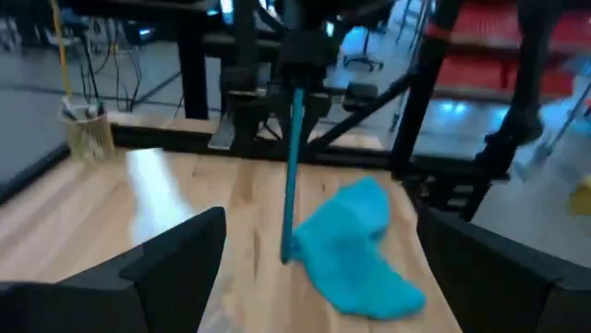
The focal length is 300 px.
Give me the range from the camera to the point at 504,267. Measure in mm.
Looks like 68 millimeters.
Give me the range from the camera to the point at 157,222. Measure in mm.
Looks like 498 millimeters.
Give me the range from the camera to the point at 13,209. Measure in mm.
Looks like 491 millimeters.
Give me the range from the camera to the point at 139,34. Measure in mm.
Looks like 4121 millimeters.
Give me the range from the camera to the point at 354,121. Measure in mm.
Looks like 652 millimeters.
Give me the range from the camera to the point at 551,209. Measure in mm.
Looks like 2004 millimeters.
